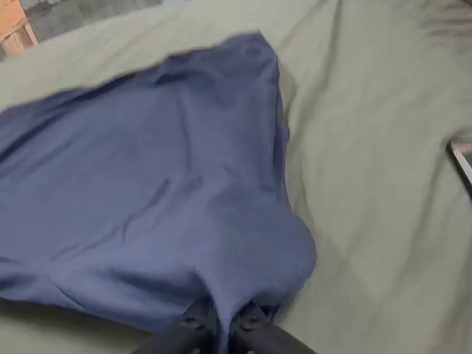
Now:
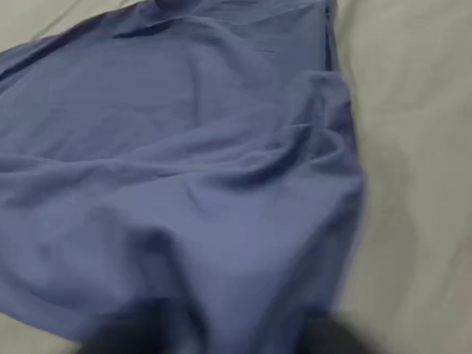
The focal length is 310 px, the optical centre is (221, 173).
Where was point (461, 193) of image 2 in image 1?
[388, 257]
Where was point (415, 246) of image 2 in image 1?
[351, 298]
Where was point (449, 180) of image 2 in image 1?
[380, 248]
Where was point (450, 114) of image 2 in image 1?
[385, 195]
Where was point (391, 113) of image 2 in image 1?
[337, 200]
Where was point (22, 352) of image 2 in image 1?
out of view
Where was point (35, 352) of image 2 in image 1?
out of view
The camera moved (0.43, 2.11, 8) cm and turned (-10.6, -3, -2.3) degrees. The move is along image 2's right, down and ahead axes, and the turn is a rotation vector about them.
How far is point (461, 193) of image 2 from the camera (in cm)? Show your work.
In image 1: (388, 257)
Lens distortion: too large to triangulate
Depth by eye ≈ 15.2 cm
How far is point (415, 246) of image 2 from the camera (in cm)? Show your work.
In image 1: (351, 298)
Lens distortion: too large to triangulate
Depth by eye ≈ 14.3 cm
